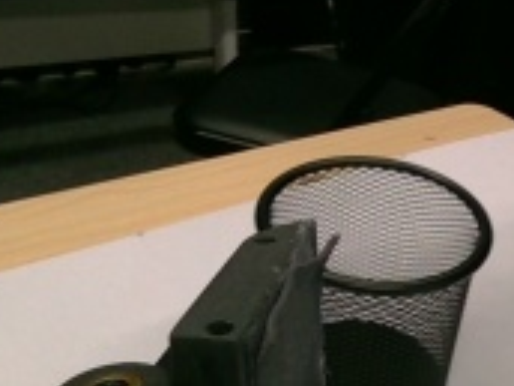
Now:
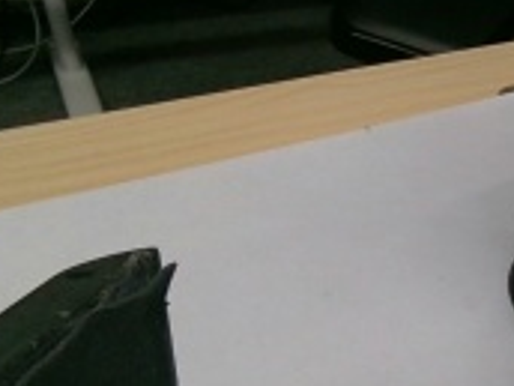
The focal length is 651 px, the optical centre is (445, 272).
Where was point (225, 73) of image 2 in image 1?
[81, 176]
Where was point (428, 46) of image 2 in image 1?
[268, 138]
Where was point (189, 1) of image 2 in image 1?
[43, 105]
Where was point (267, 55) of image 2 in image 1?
[127, 155]
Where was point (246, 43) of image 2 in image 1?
[105, 144]
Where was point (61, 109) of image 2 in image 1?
out of view
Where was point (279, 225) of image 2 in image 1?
[18, 346]
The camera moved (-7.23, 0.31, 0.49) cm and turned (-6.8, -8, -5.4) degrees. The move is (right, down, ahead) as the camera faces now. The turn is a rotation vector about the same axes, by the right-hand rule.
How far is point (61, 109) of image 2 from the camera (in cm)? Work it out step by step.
In image 1: out of view, so can't triangulate
Depth ~ 141.3 cm
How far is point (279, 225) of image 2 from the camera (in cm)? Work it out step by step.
In image 1: (18, 346)
Lens distortion: small
Without the rotation = (18, 346) rotated by (6.8, 8, 5.4) degrees = (138, 233)
Parallax in x = 138 - 279 = -141 px
Pixels from centre = 138 - 445 = -307 px
Depth = (focal length * move right - pixels from centre * move ahead) / parallax = (651 * (-7.23) - (-307) * 0.49) / (-141) = (-4706.73 - (-150.43)) / (-141) = -4556.3 / (-141) = 32.3 cm
